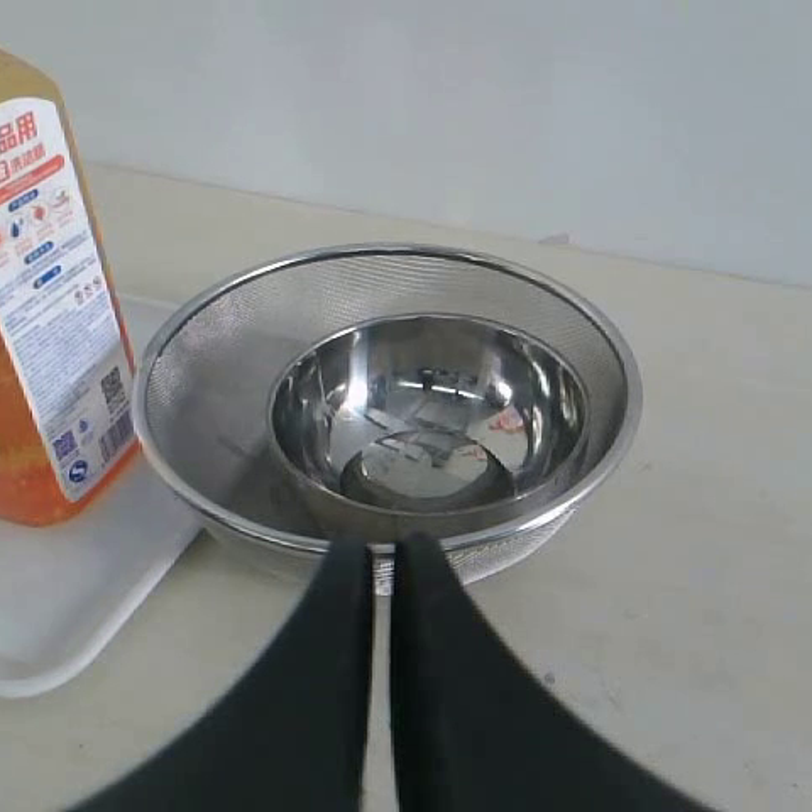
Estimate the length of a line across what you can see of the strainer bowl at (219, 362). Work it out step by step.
Real size: about 20.3 cm
Opposite edges: (141, 364), (618, 461)
Size in pixels = sqrt((618 - 141)^2 + (461 - 364)^2) = 487 px
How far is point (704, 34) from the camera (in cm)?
51.3
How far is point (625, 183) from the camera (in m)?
0.587
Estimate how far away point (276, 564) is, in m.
0.316
